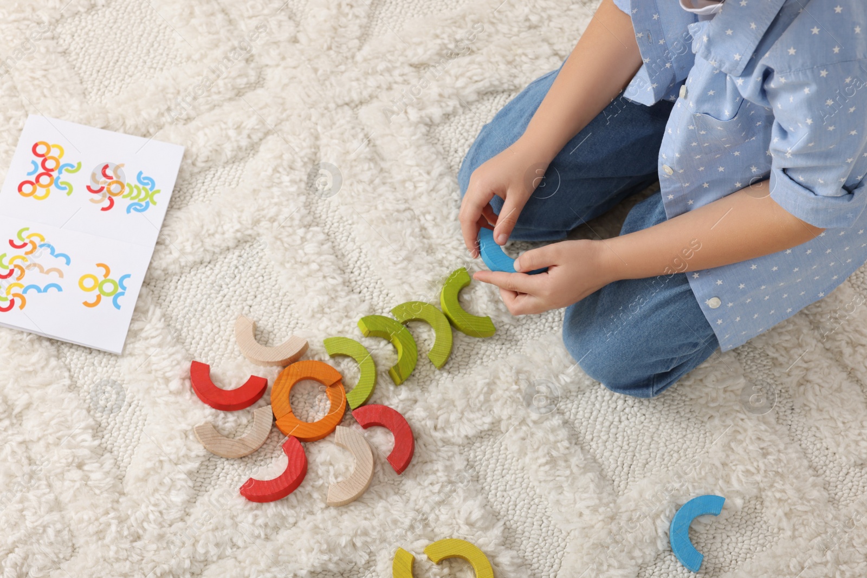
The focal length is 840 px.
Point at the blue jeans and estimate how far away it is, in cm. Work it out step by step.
Pixel: (580, 192)
Edges: (544, 75), (663, 390)
Apparent span = sqrt((663 - 544)^2 + (390 - 75)^2) = 337 px
Actual span ≈ 32.5 cm
Depth = focal length * actual span / apparent span = 840 * 32.5 / 337 = 81.0 cm
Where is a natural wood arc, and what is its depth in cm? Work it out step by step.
Pixel: (359, 471)
Edges: (345, 504), (357, 432)
Apparent span = sqrt((357 - 345)^2 + (504 - 432)^2) = 73 px
Actual span ≈ 6.9 cm
Depth = focal length * actual span / apparent span = 840 * 6.9 / 73 = 79.4 cm
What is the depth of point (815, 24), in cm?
58.9
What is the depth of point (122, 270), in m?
0.86
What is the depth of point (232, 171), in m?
0.90
